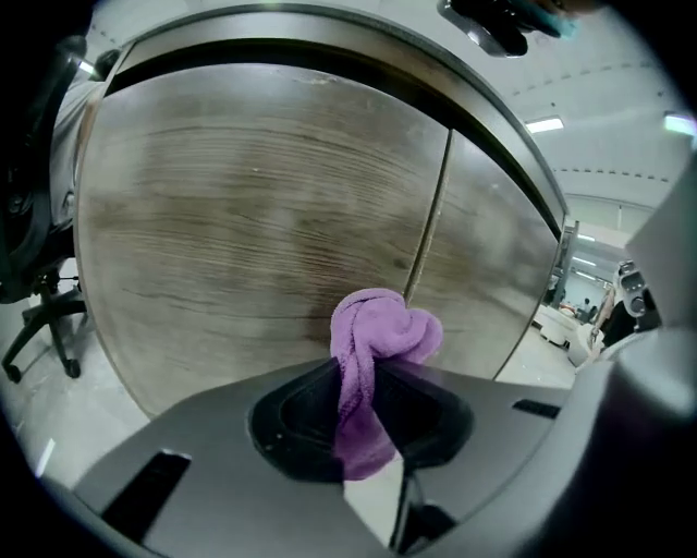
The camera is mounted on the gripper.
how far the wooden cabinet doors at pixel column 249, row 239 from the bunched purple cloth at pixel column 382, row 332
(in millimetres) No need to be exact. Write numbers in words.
one hundred six millimetres
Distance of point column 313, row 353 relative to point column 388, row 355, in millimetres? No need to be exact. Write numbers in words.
eighty-three millimetres
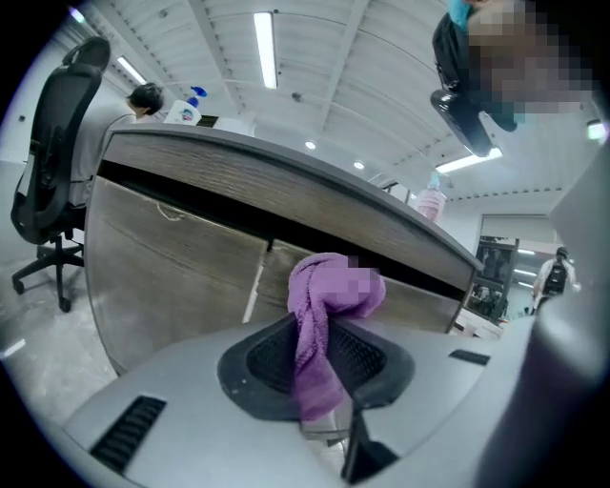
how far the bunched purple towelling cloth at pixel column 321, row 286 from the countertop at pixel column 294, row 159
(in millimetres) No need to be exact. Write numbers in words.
one hundred twenty-two millimetres
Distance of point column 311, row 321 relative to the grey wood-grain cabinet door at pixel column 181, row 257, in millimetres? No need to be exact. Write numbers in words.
one hundred fifty-nine millimetres
